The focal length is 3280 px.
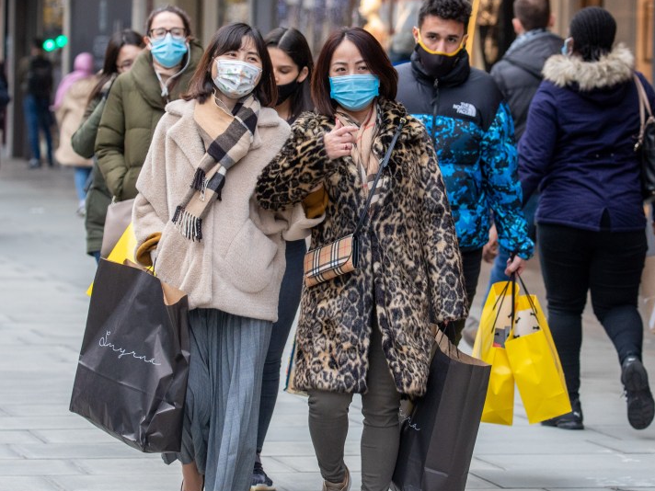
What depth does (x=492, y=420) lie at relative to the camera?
12.5m

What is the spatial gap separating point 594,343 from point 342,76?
10.1 metres

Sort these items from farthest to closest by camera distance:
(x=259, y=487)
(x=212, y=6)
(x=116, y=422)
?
1. (x=212, y=6)
2. (x=259, y=487)
3. (x=116, y=422)

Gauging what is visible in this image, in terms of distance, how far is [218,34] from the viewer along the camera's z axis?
33.5ft

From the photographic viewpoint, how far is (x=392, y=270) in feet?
32.7

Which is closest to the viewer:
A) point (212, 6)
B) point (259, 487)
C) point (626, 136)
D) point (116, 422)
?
point (116, 422)

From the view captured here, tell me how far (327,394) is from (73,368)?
24.0 ft

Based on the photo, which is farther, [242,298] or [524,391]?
[524,391]

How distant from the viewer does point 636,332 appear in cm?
1439

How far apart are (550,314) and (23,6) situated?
45941 mm

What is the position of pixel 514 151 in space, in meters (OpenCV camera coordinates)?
(0.70, -0.35, 12.29)

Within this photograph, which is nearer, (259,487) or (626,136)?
(259,487)

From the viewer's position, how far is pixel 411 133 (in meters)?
10.1

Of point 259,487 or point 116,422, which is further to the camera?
point 259,487

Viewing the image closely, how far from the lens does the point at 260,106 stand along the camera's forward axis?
33.9 ft

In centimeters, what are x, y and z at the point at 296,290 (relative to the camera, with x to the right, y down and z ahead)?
(-11, 16, 1173)

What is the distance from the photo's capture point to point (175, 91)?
13.8 metres

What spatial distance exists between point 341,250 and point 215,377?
2.06ft

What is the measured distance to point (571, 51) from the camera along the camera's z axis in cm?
1441

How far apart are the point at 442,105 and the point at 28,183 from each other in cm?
3527

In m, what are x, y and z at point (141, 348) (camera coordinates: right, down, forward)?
(-0.56, 0.31, 9.79)

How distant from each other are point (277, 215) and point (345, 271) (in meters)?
0.42

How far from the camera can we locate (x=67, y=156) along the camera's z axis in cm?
3135
